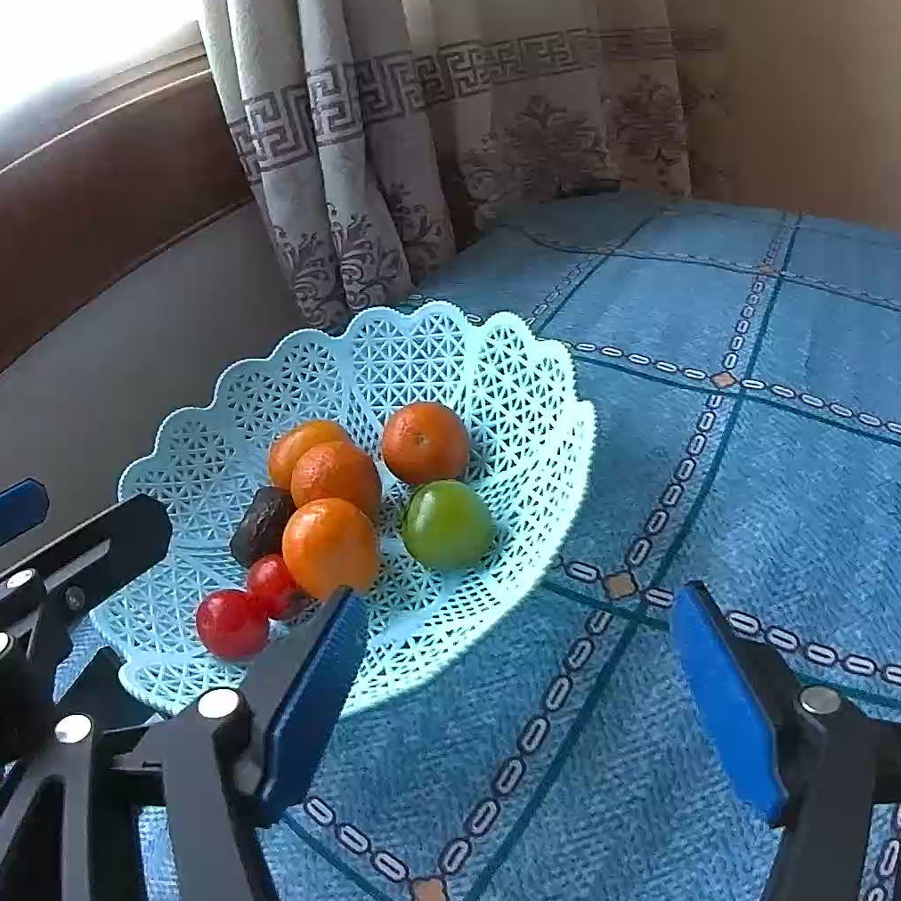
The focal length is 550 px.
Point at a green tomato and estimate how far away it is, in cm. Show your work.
Pixel: (447, 531)
Opposite edges: (402, 525), (493, 525)
Size in pixels = 493 - 402 = 91 px
Actual size ≈ 3.4 cm
Distance = focal length · actual size / size in pixels = 550 · 3.4 / 91 = 20.5 cm
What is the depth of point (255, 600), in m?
0.190
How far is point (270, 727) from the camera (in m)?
0.067
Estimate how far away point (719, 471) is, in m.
0.228
